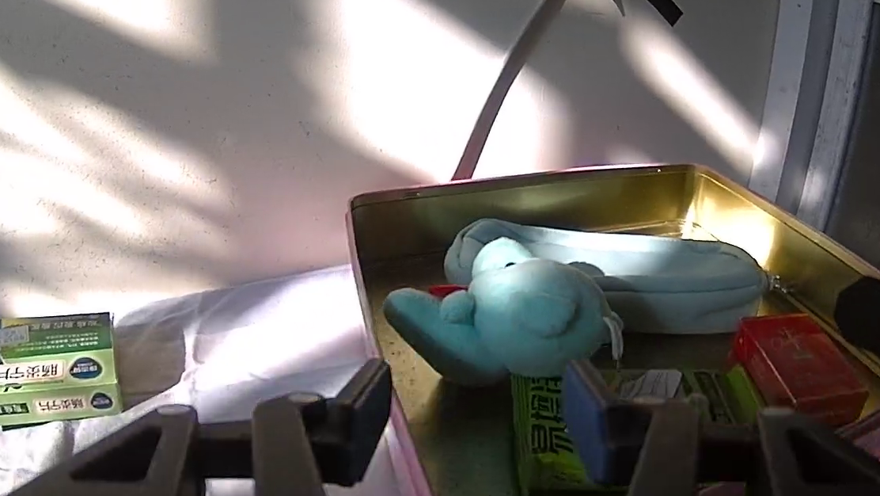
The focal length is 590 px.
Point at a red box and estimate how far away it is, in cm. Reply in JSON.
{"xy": [791, 360], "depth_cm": 29.7}
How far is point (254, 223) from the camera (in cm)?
41.4
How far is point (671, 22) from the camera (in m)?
0.482
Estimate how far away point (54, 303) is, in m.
0.367
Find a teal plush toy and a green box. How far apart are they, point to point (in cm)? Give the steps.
Teal plush toy: pixel (528, 314), depth ≈ 25.8 cm
Green box: pixel (53, 368), depth ≈ 26.6 cm
Gap in the image plane ≈ 26.4 cm
Depth gap = 26.6 - 25.8 = 0.8 cm
Straight-line distance = sqrt(gap in the image plane^2 + depth gap^2) = sqrt(26.4^2 + 0.8^2) = 26.4 cm
